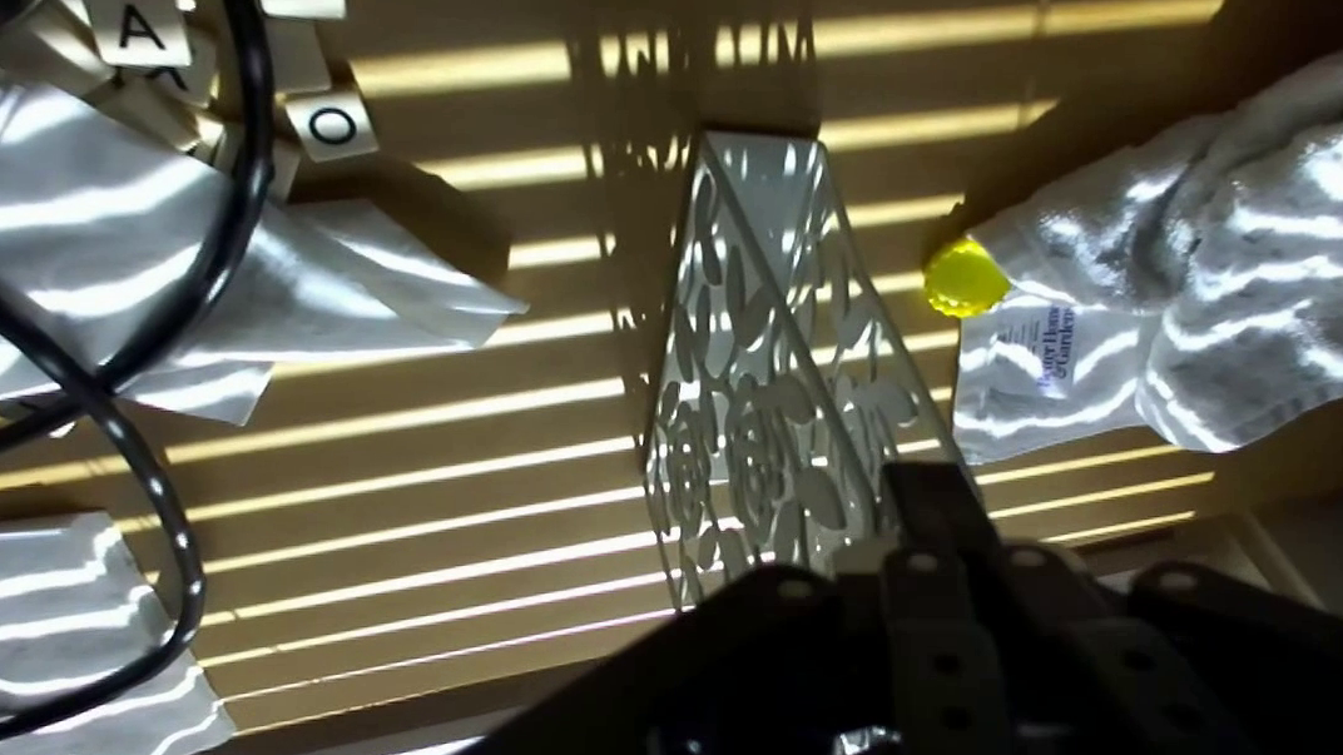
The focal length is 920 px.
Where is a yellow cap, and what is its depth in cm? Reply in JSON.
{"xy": [965, 277], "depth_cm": 33.6}
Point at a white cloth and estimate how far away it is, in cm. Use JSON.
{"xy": [1307, 254], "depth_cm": 32.7}
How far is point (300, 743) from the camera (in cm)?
44.7
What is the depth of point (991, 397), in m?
0.39
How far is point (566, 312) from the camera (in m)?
0.32
